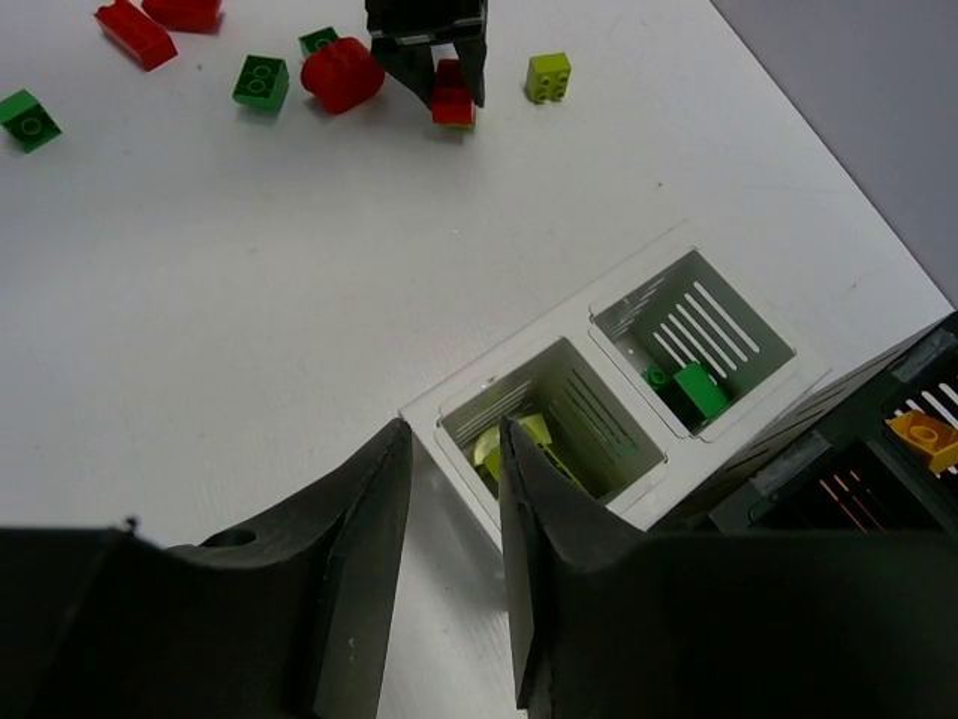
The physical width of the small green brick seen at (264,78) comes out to 4 centimeters.
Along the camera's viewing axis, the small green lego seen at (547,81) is 50 centimeters out.
